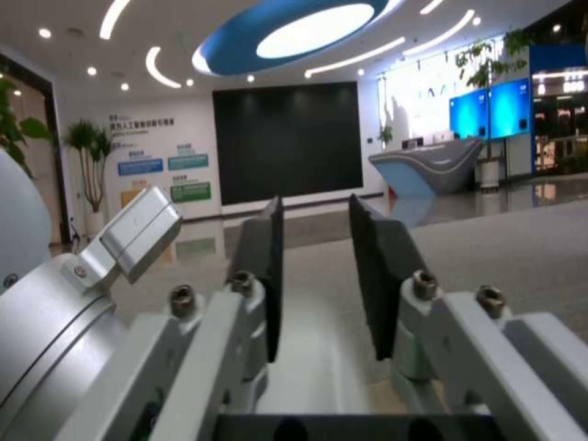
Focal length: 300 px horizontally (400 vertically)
I want to know how far the spot at pixel x=207, y=184 is from the camera. Answer: ~5.38 m.
I want to know how far the spot at pixel x=163, y=109 is from the camera. Answer: ~5.52 m.
I want to know how far the spot at pixel x=172, y=147 is from the camera. Answer: ~5.48 m.
I want to know how far the spot at pixel x=316, y=123 is from the camera. Answer: ~5.68 m.
I want to know how far the spot at pixel x=355, y=127 is from the camera. Answer: ~5.74 m.
I want to know how far the spot at pixel x=160, y=113 is from the camera. Answer: ~5.51 m.
